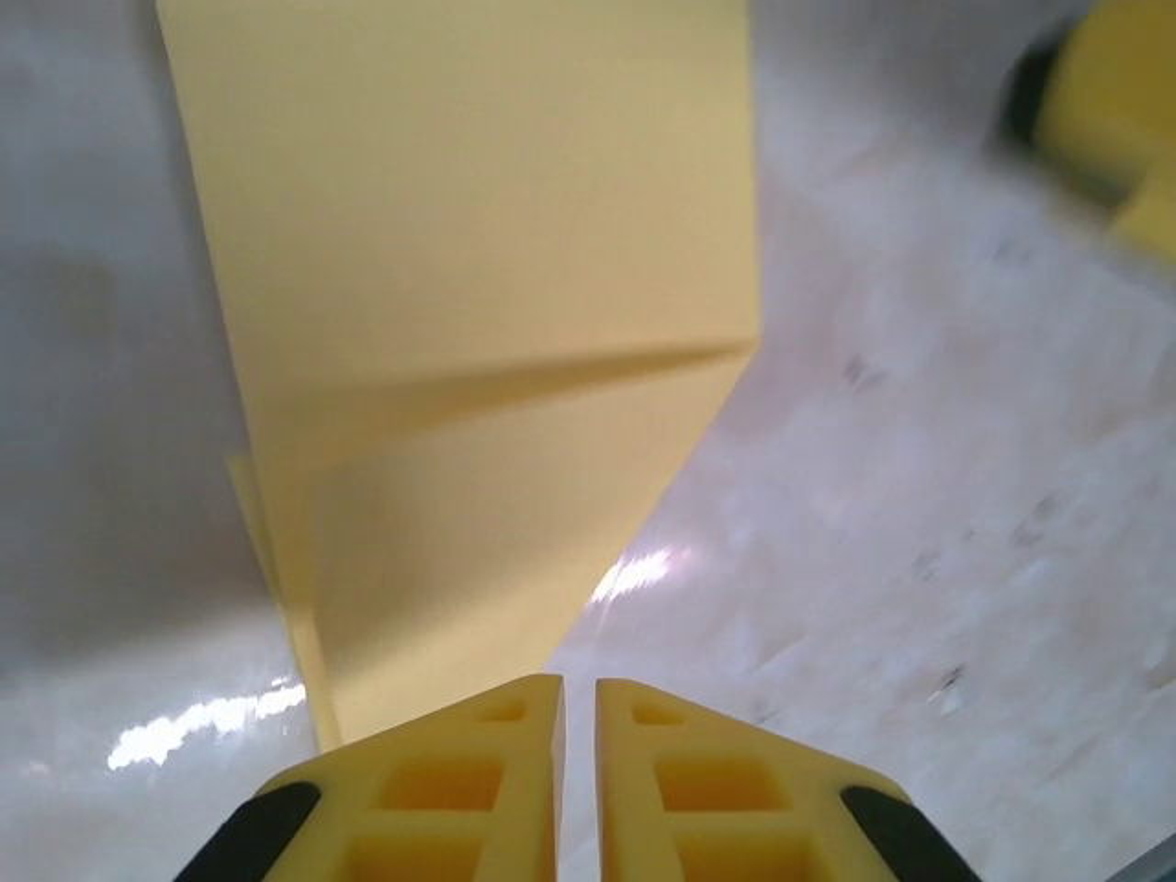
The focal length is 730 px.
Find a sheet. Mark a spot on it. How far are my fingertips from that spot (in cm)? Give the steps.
Where the fingertips would meet: at (582, 711), depth ≈ 9.4 cm
Sheet: at (478, 276), depth ≈ 12.4 cm
Ahead = object depth - fingertip depth = 12.4 - 9.4 = 3.0 cm
Right of the fingertips ≈ -1.8 cm
Down from the fingertips ≈ -6.4 cm
Straight-line distance = √(ahead² + right² + down²) = √(3.0² + (-1.8)² + (-6.4)²) = 7.3 cm
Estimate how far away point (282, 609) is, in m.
0.121
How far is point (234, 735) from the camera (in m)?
0.121
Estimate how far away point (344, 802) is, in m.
0.061
